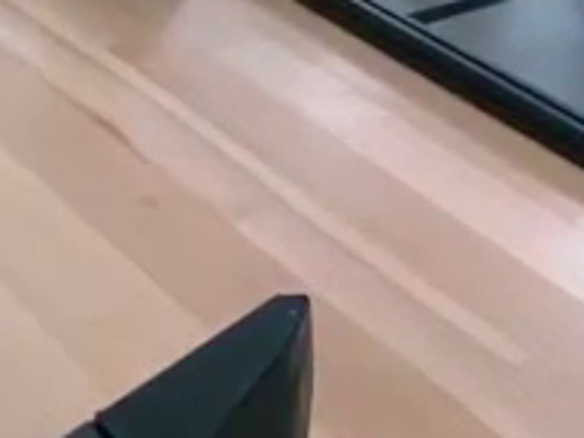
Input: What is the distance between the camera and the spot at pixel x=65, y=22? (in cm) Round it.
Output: 56
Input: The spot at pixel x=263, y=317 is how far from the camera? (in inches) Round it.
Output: 4
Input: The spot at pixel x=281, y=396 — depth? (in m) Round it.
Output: 0.09
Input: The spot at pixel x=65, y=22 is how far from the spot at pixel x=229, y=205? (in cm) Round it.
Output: 18
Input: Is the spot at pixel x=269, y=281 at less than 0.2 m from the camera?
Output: nope
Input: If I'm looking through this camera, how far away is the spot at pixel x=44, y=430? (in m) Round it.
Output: 0.33
